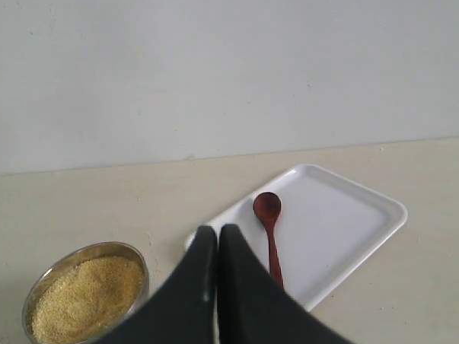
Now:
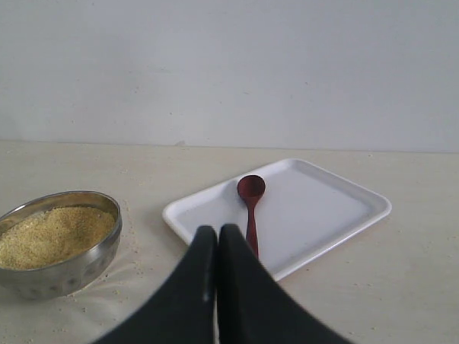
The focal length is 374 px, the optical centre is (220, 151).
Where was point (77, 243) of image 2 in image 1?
[110, 298]
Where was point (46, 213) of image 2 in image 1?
[76, 269]
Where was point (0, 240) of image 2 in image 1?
[38, 308]
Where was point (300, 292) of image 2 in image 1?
[328, 323]
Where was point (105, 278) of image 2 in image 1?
hidden
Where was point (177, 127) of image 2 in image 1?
[185, 143]
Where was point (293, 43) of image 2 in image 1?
[290, 51]
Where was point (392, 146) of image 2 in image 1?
[402, 137]
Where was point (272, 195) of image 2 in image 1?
[288, 211]
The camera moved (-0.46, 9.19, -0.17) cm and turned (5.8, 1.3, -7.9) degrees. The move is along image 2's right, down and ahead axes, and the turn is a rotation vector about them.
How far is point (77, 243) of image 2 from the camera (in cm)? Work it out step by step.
Same point in image 1: (110, 298)
Lens distortion: small
Without the rotation = (110, 298) rotated by (-5.8, -1.3, 7.9) degrees = (73, 327)
Shift in y = 327 - 243 = 84 px
Pixels from centre = 327 - 151 = 176 px
Depth = (focal length * move down - pixels from centre * move ahead) / shift = (374 * 9.19 - 176 * (-0.17)) / 84 = (3437.06 - (-29.92)) / 84 = 3466.98 / 84 = 41.3 cm
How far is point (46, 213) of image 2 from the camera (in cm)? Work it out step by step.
Same point in image 1: (76, 269)
Lens distortion: small
Without the rotation = (76, 269) rotated by (-5.8, -1.3, 7.9) degrees = (43, 291)
Shift in y = 291 - 213 = 78 px
Pixels from centre = 291 - 151 = 140 px
Depth = (focal length * move down - pixels from centre * move ahead) / shift = (374 * 9.19 - 140 * (-0.17)) / 78 = (3437.06 - (-23.8)) / 78 = 3460.86 / 78 = 44.4 cm
